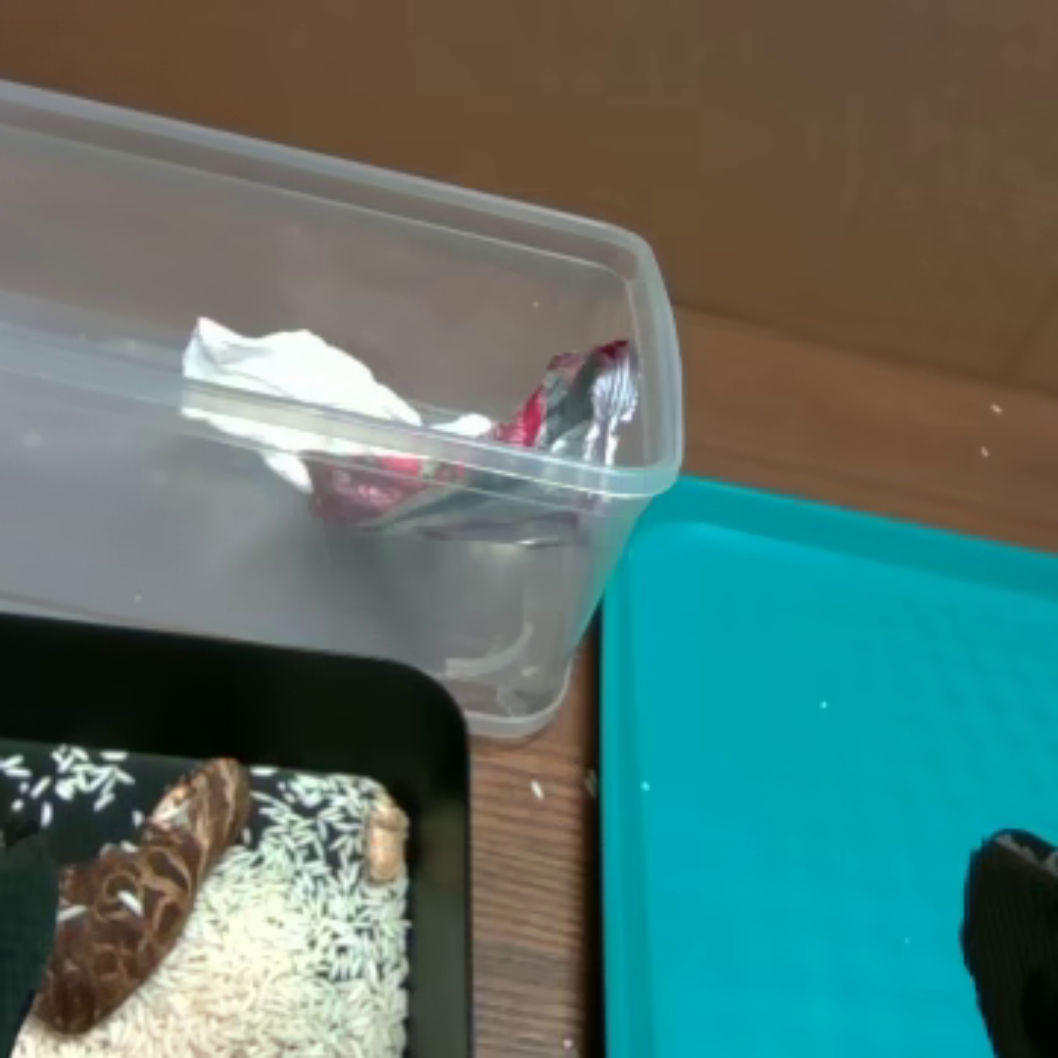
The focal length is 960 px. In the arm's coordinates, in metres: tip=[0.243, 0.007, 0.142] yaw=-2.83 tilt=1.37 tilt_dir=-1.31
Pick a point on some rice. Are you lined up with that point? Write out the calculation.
Rice: at (280, 983)
Where the gripper would land if lowered straight down: below the picture
Gap right in the picture ≈ -0.022 m
Gap up in the picture ≈ 0.059 m
Picture right, in the arm's axes = (cos(yaw), sin(yaw)) = (cos(-2.83), sin(-2.83)) = (-0.952, -0.307)
Picture up, in the arm's axes = (-sin(yaw), cos(yaw)) = (0.307, -0.952)
Move = gap right · picture right + gap up · picture up = -0.022 · (-0.952, -0.307) + 0.059 · (0.307, -0.952) = (0.039, -0.049) m
Target = tip + move = (0.243, 0.007) + (0.039, -0.049) = (0.282, -0.042) m
Length of the move = √(0.039² + (-0.049)²) = 0.063 m
Lined up (within 0.02 m)? 0.063 ≥ 0.02, so no
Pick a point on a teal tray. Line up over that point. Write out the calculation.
Teal tray: at (894, 689)
Where the gripper would land if lowered straight down: below the picture
Gap right in the picture ≈ 0.184 m
Gap up in the picture ≈ 0.195 m
Picture right, in the arm's axes = (cos(yaw), sin(yaw)) = (cos(-2.83), sin(-2.83)) = (-0.952, -0.307)
Picture up, in the arm's axes = (-sin(yaw), cos(yaw)) = (0.307, -0.952)
Move = gap right · picture right + gap up · picture up = 0.184 · (-0.952, -0.307) + 0.195 · (0.307, -0.952) = (-0.115, -0.242) m
Target = tip + move = (0.243, 0.007) + (-0.115, -0.242) = (0.128, -0.235) m
Length of the move = √((-0.115)² + (-0.242)²) = 0.268 m
Lined up already (within 0.02 m)? 0.268 ≥ 0.02, so no
